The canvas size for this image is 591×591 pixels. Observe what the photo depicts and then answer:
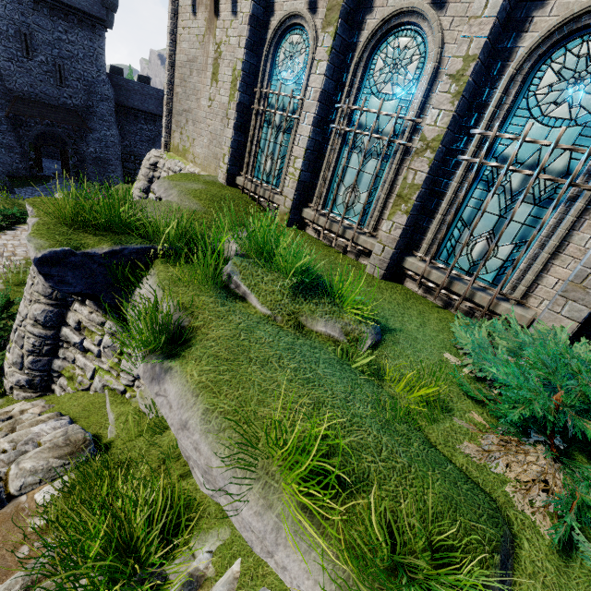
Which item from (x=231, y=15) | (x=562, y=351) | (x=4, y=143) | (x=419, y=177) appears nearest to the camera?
(x=562, y=351)

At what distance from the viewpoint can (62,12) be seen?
25.2 m

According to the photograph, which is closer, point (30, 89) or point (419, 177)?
point (419, 177)

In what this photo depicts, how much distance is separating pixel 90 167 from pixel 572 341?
39764 millimetres

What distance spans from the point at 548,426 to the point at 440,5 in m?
6.63

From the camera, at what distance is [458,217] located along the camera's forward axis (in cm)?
550

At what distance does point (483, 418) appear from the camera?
11.3ft

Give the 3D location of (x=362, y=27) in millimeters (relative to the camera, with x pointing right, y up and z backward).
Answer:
(1366, 5475, -6031)

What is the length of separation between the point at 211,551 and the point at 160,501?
2.17 feet

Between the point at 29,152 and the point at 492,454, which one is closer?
the point at 492,454

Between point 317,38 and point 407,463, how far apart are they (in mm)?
8449

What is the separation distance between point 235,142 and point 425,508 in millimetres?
9517

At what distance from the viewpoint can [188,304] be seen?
3.87 meters

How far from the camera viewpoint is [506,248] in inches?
200

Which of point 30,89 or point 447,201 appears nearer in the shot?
point 447,201

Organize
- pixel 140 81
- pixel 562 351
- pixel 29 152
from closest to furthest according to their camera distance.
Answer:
1. pixel 562 351
2. pixel 29 152
3. pixel 140 81

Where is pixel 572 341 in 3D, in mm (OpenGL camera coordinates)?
(4347, -718, -4645)

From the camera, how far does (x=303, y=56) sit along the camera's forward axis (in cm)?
719

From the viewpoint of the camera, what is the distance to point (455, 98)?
479 centimetres

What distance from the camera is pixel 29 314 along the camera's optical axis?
5570 mm

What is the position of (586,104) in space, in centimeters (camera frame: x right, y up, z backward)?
(411, 269, -417)

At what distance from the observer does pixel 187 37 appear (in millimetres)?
10070

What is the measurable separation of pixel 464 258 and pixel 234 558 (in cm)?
562
